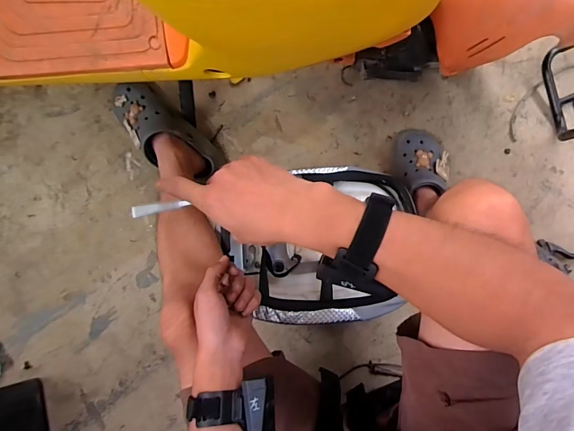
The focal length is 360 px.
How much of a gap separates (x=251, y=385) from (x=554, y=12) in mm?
612

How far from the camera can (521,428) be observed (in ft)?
0.709

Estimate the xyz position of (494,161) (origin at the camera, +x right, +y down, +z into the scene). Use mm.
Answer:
(446, -116, 733)

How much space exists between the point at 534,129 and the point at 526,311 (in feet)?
2.187

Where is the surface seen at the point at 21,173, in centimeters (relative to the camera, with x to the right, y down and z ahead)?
(-50.1, -8.0, 76.1)

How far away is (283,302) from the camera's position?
592mm

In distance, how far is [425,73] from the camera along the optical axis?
2.553ft

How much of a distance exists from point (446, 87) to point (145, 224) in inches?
27.48

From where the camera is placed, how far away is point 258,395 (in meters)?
0.413

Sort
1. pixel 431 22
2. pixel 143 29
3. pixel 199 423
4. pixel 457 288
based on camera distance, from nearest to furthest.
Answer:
pixel 457 288 < pixel 199 423 < pixel 431 22 < pixel 143 29

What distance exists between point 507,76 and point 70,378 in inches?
42.32

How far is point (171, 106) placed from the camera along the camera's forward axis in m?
0.747

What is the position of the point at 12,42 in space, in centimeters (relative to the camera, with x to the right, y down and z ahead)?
(-43.5, -27.7, 64.2)

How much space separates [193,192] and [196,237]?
28.1cm

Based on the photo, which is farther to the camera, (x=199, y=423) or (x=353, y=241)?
(x=199, y=423)

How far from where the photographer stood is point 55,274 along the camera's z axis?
736 millimetres

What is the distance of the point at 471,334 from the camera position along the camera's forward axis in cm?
26.5

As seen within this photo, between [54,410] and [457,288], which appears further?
[54,410]

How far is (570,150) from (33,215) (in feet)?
3.541

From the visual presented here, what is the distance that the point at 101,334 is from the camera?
726mm

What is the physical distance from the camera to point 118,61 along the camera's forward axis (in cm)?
61.7

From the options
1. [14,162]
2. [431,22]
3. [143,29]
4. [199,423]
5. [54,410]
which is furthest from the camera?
[14,162]

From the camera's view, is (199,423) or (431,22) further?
(431,22)
